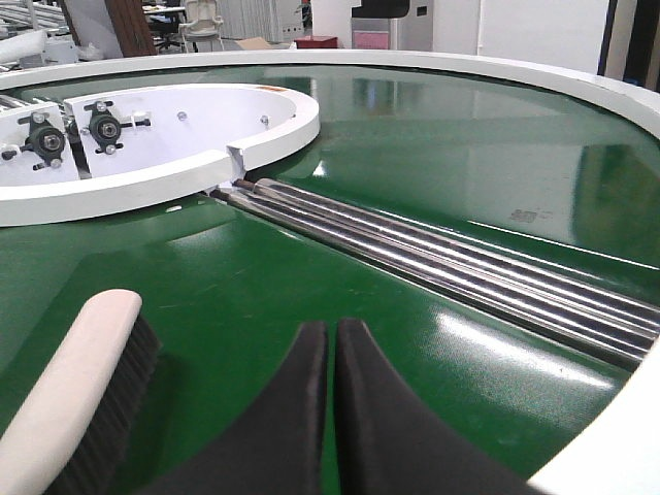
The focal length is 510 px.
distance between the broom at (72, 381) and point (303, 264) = 23 cm
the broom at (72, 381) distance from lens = 26 cm
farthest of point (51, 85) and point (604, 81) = Point (51, 85)
